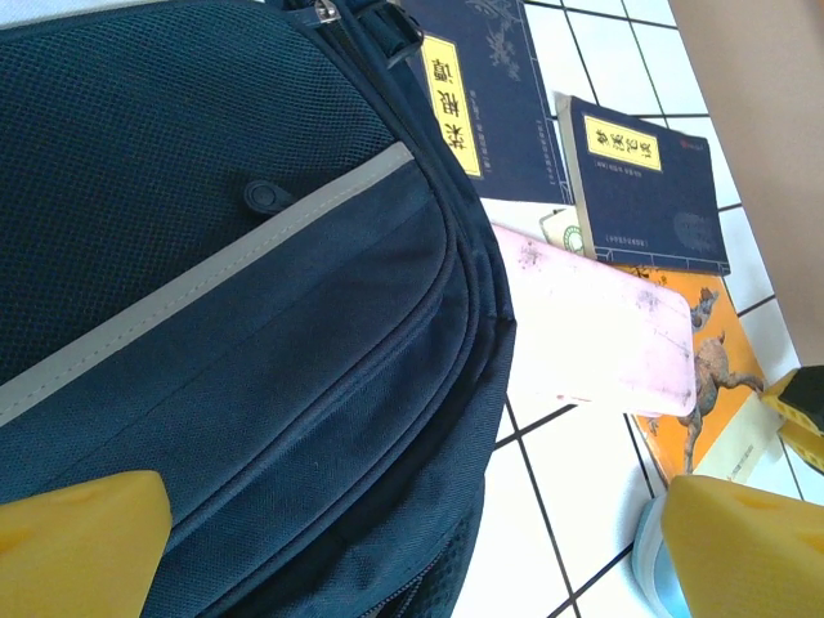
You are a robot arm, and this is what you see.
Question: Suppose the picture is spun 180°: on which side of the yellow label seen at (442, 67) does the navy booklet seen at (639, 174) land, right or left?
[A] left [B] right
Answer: [A]

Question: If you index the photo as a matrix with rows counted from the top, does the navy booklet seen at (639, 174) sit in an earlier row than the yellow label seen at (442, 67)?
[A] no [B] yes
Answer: [A]

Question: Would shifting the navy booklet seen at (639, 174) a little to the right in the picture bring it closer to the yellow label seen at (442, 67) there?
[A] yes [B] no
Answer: [B]

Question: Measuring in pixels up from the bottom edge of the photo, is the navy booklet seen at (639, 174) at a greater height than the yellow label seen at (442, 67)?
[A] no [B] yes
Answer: [A]

